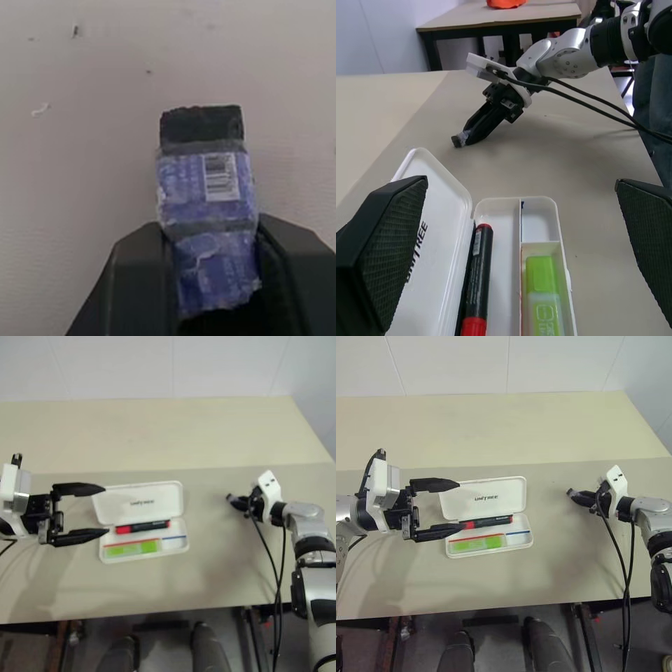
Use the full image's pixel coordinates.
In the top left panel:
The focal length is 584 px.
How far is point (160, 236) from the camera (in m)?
0.088
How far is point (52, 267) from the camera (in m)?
0.100
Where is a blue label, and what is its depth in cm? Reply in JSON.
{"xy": [205, 203], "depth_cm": 8.9}
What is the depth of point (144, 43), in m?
0.136
